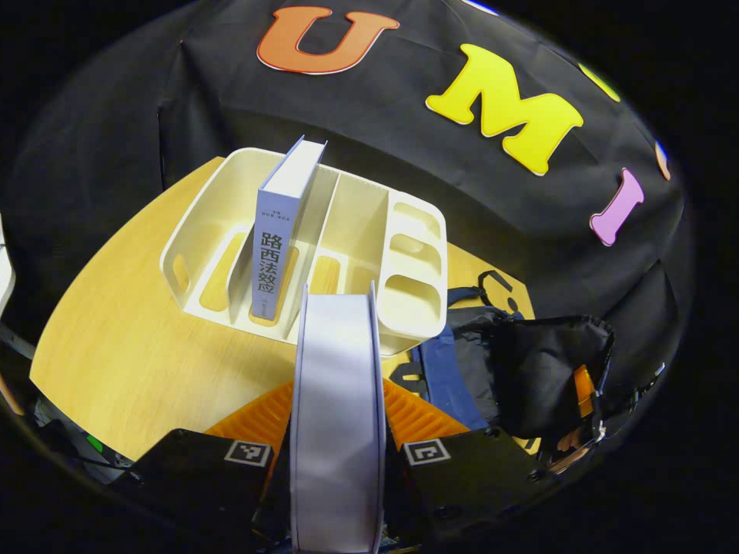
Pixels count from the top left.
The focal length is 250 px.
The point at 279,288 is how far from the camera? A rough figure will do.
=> 26 cm from the camera.
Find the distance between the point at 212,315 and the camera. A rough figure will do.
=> I'd estimate 28 cm.
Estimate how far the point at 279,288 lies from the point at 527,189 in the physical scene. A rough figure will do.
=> The distance is about 63 cm.
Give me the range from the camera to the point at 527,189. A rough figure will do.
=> That's 49 cm.
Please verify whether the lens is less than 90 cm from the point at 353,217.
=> Yes
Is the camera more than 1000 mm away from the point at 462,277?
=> No
